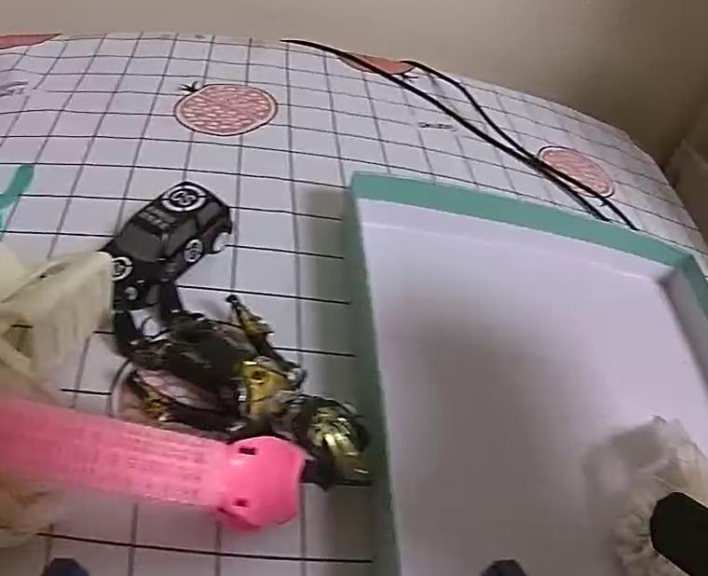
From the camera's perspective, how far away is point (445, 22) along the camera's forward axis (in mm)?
481

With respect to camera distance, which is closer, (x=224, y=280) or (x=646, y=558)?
(x=646, y=558)

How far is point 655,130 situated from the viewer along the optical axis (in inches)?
22.04

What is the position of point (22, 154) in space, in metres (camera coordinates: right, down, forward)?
(-0.187, -0.088, 0.289)

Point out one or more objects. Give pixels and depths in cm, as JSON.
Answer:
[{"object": "teal-rimmed white box", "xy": [377, 372], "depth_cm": 19.9}, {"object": "black toy car", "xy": [172, 237], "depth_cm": 23.0}, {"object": "white clip", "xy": [42, 302], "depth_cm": 18.0}, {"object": "pink hair roller", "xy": [135, 460], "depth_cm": 14.8}, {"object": "black-gold toy motorcycle", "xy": [233, 381], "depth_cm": 18.6}]

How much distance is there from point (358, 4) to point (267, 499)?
44.1 centimetres

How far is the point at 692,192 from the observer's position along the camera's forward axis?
1.777 ft

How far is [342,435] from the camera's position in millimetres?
176

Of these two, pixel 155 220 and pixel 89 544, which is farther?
pixel 155 220

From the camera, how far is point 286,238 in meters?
0.282

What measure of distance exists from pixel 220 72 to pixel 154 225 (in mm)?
212

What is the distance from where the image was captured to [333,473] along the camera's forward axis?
0.174 metres

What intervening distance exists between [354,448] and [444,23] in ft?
1.423

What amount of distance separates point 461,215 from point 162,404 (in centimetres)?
18.8

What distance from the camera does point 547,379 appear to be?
0.257m

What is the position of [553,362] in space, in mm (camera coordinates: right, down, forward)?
(98, 32, 266)

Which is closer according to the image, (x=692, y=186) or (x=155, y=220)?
(x=155, y=220)

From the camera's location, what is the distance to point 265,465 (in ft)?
0.535
